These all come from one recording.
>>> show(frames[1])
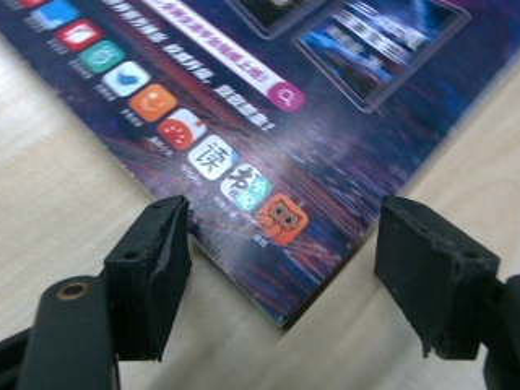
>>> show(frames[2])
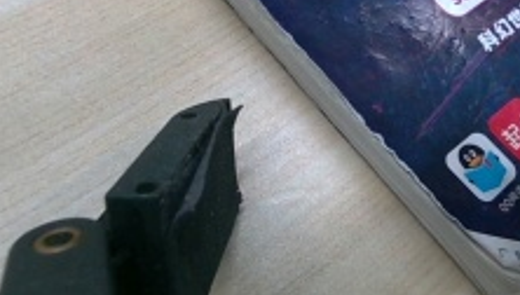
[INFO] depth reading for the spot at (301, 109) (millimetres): 120
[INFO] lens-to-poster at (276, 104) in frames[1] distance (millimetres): 136
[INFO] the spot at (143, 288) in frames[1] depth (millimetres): 69
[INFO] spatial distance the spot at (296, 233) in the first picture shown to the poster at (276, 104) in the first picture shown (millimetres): 52
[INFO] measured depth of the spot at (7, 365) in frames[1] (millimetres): 61
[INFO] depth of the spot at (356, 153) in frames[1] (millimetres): 128
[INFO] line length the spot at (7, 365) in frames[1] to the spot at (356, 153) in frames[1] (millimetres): 114
